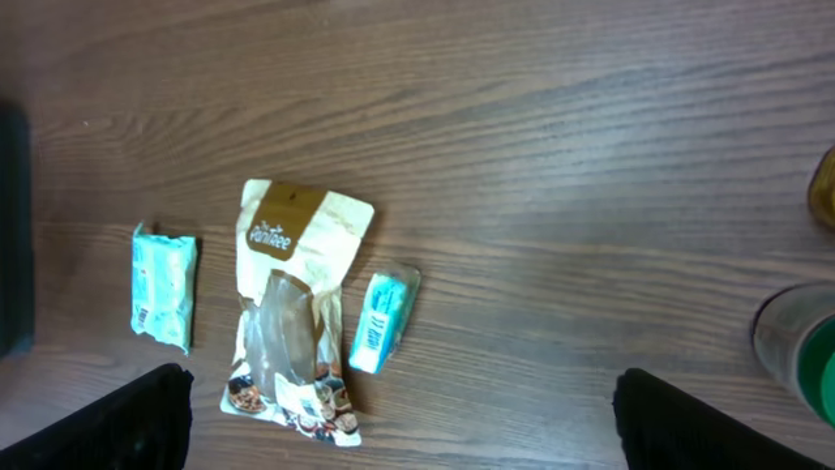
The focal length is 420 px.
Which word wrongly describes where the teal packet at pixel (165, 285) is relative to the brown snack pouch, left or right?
Right.

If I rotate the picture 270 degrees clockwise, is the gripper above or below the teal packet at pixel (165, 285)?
Above.

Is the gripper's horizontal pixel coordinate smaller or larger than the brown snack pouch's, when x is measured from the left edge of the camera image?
Larger.

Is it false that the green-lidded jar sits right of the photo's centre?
No.

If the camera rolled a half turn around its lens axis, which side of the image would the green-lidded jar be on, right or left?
Left.

